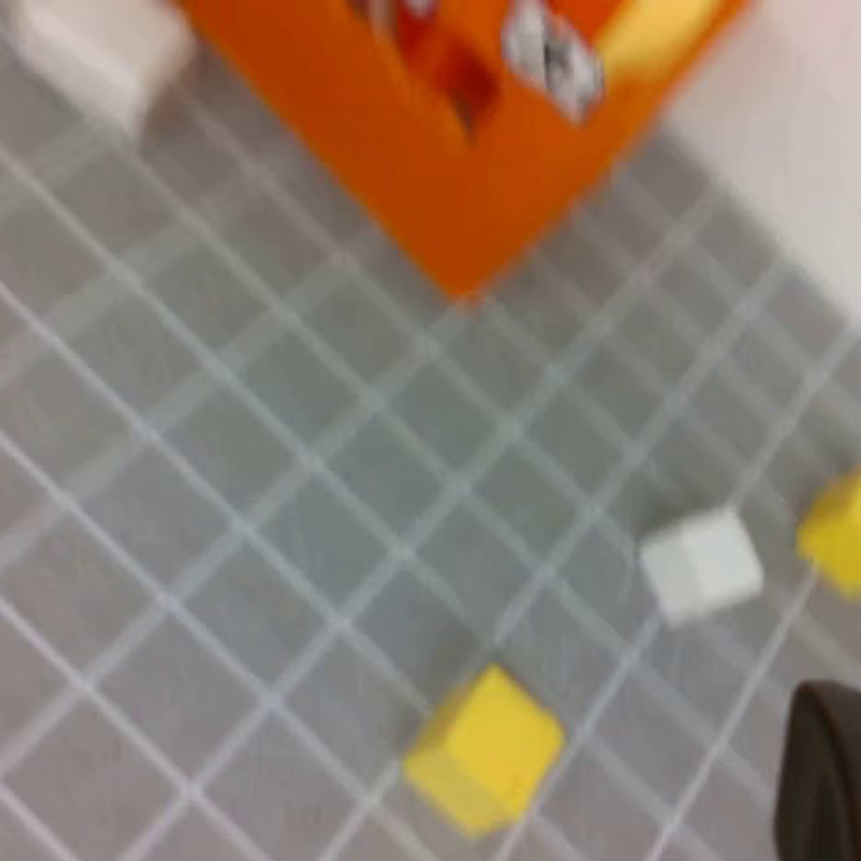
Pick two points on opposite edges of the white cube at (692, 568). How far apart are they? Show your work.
Actual size ≈ 4.5 cm
Edge pixels: (650, 587), (752, 544)
Apparent size = √((752 - 650)² + (587 - 544)²) = 111 px
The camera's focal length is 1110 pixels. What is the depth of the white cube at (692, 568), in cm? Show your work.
Depth = focal length × actual size / apparent size = 1110 × 4.5 / 111 = 45.0 cm
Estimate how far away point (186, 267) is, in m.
0.43
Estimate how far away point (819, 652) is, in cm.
49.5
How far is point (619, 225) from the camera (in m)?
0.54
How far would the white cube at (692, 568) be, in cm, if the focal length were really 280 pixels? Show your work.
Depth = focal length × actual size / apparent size = 280 × 4.5 / 111 = 11.4 cm
